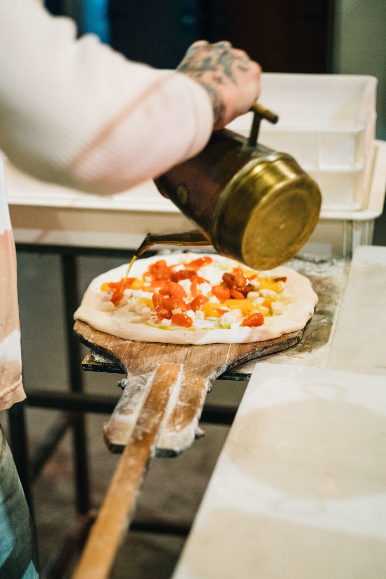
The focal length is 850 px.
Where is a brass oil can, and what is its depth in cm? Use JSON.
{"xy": [242, 199], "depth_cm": 86.0}
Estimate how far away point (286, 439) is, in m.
0.916
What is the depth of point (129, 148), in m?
0.782
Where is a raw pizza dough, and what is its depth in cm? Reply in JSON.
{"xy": [195, 334], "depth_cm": 113.9}
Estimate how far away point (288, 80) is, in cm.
156.2
